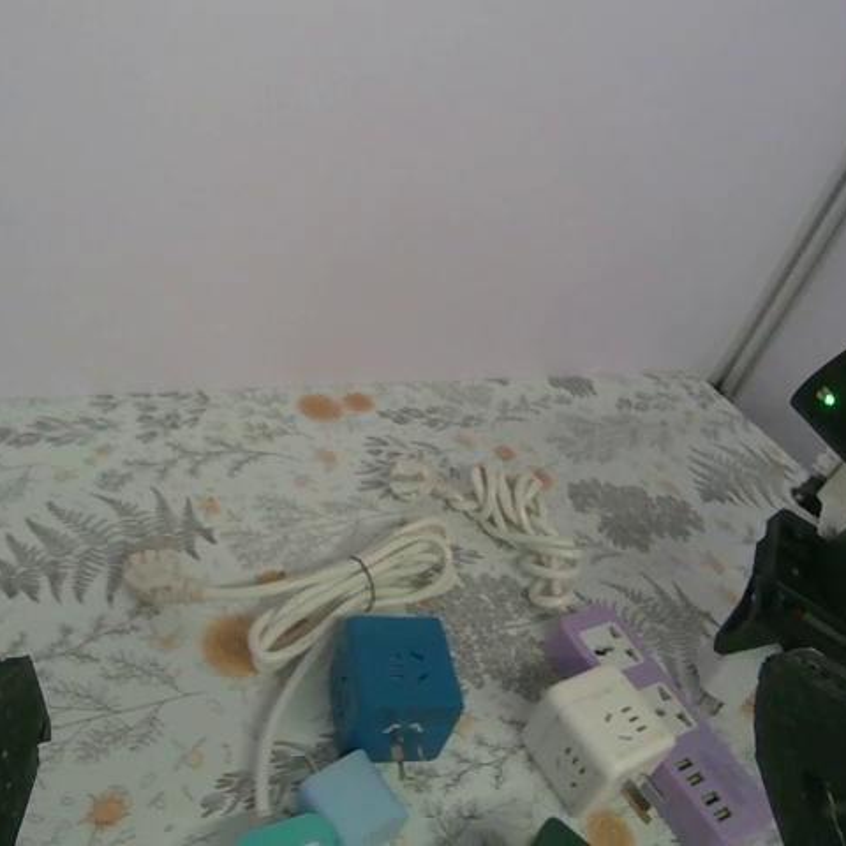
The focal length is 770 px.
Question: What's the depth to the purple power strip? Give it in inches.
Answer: 17.1 inches.

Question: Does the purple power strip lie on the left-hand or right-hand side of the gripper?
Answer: Right.

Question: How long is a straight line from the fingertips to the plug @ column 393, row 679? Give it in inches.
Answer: 13.1 inches.

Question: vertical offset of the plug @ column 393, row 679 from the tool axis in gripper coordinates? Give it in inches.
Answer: 9.0 inches down.

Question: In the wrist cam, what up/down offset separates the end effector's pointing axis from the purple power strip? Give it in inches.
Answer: 11.9 inches down.

